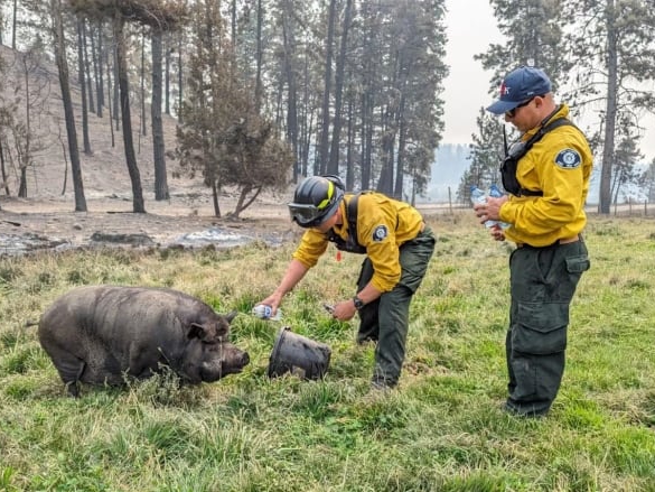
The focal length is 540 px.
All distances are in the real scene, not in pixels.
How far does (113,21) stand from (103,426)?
19.2 m

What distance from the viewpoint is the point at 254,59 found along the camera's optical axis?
52647 millimetres

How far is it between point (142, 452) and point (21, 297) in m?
5.57

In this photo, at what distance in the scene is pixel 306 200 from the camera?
3932 mm

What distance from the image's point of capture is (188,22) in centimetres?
2009

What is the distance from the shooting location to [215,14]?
800 inches

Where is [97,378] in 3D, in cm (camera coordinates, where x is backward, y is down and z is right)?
(-448, 109, -189)

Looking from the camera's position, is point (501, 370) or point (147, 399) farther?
point (501, 370)

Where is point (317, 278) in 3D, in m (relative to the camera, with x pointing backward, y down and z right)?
(-8.68, 0.52, -0.16)

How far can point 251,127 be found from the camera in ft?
68.2

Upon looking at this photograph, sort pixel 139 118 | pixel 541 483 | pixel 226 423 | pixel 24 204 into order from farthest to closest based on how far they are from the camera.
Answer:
1. pixel 139 118
2. pixel 24 204
3. pixel 226 423
4. pixel 541 483

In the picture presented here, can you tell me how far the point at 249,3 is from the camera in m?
40.1

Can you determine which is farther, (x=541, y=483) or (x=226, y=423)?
(x=226, y=423)

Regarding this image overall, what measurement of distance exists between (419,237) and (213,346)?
1863mm

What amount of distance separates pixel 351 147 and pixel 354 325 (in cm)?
3465

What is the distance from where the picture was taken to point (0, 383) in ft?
15.4

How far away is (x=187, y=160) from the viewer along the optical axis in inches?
850

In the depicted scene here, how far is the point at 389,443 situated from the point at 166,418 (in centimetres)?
141

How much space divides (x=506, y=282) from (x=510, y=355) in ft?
15.9

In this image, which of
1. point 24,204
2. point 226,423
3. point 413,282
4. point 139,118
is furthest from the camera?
point 139,118

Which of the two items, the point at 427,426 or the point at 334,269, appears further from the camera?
the point at 334,269

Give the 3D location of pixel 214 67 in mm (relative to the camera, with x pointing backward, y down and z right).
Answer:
(-20394, -6686, -4241)

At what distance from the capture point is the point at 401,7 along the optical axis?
3972 centimetres
